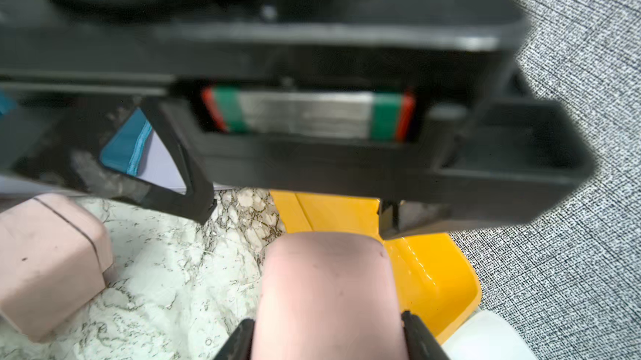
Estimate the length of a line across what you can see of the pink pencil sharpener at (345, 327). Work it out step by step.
Physical size: about 4.8 cm
Endpoints: (255, 327), (402, 327)
Size in pixels = 402 - 255 = 147 px
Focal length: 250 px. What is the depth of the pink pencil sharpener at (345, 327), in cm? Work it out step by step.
Depth = focal length * physical size / size in pixels = 250 * 4.8 / 147 = 8.2 cm
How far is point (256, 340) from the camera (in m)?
0.078
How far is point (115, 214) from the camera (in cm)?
27.2
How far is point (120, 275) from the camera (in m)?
0.238
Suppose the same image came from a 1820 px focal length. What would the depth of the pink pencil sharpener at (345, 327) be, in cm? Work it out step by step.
Depth = focal length * physical size / size in pixels = 1820 * 4.8 / 147 = 59.4 cm
